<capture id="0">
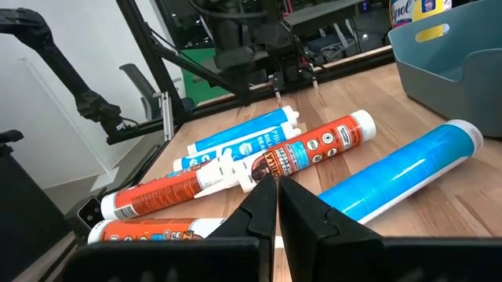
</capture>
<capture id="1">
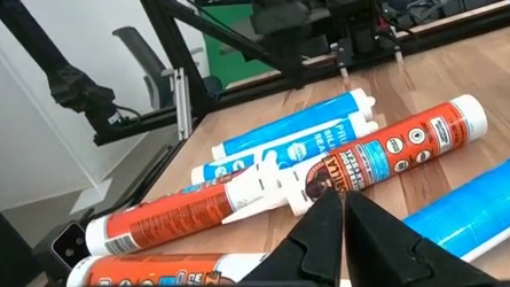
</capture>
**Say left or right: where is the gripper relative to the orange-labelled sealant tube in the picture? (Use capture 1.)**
left

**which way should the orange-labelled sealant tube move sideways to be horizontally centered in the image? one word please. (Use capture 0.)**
left

